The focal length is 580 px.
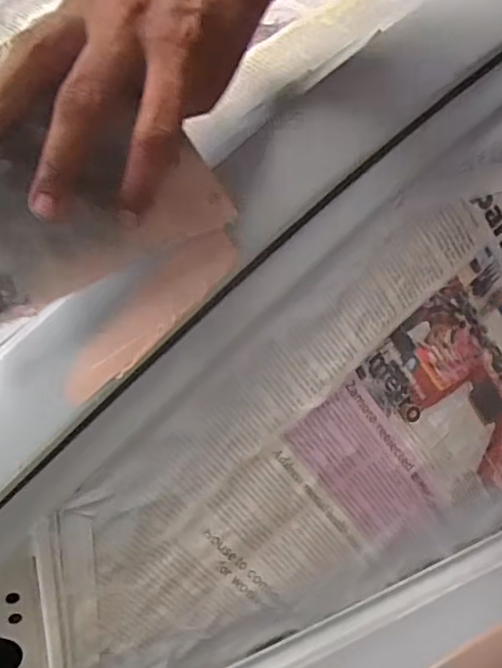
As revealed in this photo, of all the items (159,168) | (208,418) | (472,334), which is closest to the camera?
(159,168)

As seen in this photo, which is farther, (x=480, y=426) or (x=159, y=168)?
(x=480, y=426)

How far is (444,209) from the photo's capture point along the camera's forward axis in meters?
0.392

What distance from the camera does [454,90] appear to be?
381 millimetres

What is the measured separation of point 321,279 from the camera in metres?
0.366

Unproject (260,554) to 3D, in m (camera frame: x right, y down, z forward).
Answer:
(0.007, 0.153, 0.386)

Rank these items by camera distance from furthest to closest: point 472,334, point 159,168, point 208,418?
point 472,334, point 208,418, point 159,168

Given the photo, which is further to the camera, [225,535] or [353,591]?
[353,591]

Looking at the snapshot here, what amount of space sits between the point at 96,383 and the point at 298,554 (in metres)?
0.192

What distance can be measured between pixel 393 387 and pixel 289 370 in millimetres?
82

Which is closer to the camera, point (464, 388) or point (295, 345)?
point (295, 345)

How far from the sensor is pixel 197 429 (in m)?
0.352

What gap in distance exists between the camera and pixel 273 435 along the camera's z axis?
0.371 metres

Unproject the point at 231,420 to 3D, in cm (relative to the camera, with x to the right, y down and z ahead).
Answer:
(-1.2, 5.6, 35.9)

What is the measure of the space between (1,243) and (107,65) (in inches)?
3.83

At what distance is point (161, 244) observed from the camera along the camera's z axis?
0.319m

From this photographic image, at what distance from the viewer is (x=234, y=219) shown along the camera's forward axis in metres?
0.330

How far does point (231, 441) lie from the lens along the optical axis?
361 mm

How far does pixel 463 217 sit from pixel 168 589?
1.030 feet

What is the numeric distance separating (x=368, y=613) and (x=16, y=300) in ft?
1.108

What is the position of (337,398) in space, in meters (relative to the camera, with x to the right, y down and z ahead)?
(0.058, 0.045, 0.382)

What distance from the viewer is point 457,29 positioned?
0.393 m

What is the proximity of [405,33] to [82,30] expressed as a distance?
21.3 centimetres
